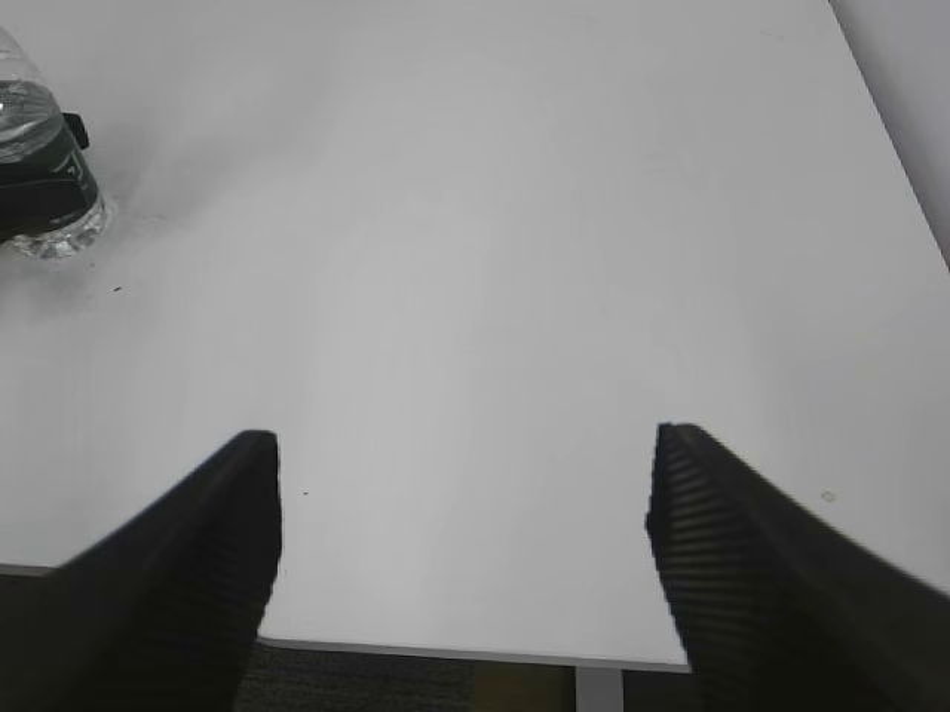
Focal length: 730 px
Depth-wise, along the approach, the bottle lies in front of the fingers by 11.8 inches.
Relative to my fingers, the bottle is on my left.
